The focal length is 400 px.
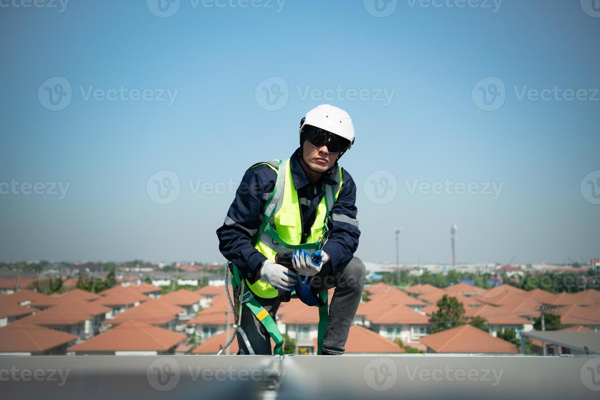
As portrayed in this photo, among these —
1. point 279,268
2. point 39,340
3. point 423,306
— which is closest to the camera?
point 279,268

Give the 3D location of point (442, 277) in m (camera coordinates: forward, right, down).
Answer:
(72.19, 25.97, 14.08)

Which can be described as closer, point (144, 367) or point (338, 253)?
point (144, 367)

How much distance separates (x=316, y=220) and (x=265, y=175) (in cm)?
40

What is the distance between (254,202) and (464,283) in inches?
2837

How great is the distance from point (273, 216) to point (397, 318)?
44.0 metres

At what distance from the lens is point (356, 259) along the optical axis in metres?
2.29

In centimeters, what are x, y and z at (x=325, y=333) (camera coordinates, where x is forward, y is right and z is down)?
(225, 15, 76)

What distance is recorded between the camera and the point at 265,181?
88.9 inches

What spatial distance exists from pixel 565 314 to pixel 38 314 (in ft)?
174

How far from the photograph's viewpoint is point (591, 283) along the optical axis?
104 ft

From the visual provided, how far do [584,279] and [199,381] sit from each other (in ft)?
112

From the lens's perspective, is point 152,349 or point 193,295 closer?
point 152,349

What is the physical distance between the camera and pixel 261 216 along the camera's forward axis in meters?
2.29

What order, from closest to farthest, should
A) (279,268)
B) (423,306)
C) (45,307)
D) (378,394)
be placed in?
(378,394), (279,268), (45,307), (423,306)

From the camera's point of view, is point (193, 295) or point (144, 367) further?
point (193, 295)

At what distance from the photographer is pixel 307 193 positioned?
2.37 m

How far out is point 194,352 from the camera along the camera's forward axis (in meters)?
31.8

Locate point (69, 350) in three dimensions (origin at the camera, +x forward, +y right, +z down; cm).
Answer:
(3212, -1866, 1222)

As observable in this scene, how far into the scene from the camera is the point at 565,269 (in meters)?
58.3

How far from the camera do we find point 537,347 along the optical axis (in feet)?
98.4

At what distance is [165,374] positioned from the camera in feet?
5.64

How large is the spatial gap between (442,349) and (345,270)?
33.1m
